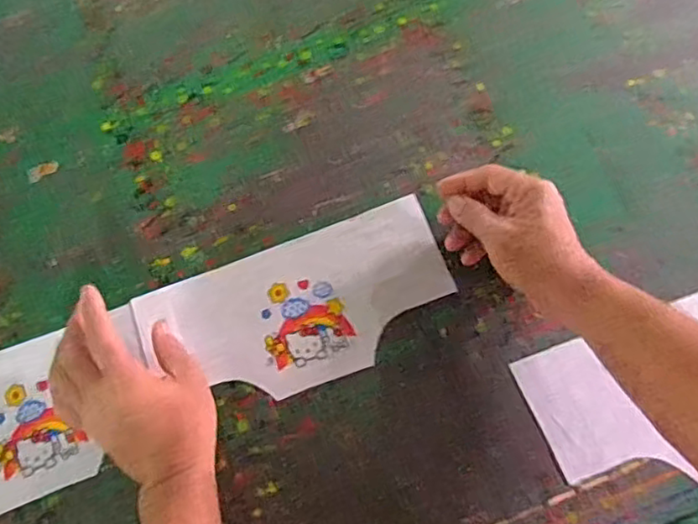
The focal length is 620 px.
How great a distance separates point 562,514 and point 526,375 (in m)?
0.110

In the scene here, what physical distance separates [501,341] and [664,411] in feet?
0.467

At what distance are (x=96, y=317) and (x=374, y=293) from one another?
24.1 cm

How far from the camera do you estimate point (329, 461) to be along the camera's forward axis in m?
0.535

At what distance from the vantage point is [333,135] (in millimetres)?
621

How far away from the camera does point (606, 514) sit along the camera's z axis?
0.513m

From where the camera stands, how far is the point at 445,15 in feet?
2.188

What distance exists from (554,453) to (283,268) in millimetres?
282

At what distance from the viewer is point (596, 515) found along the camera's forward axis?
1.686 ft

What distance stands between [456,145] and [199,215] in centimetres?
26.5

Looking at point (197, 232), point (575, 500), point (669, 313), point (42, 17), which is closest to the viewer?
point (669, 313)

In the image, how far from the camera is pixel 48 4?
0.673 metres

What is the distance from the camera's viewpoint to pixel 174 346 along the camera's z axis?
1.736ft

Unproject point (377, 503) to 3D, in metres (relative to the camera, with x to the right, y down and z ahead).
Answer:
(0.022, 0.196, 0.525)

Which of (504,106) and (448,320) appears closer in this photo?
(448,320)

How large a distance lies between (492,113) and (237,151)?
26.3cm

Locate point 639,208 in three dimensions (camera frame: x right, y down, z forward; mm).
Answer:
(275, -53, 599)

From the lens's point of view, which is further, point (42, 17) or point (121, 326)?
point (42, 17)

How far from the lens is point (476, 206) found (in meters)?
0.521

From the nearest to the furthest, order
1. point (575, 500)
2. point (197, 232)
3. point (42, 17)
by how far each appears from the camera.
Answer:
point (575, 500), point (197, 232), point (42, 17)

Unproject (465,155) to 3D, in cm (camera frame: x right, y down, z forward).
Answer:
(11.4, -10.8, 61.7)

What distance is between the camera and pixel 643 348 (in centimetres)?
44.8
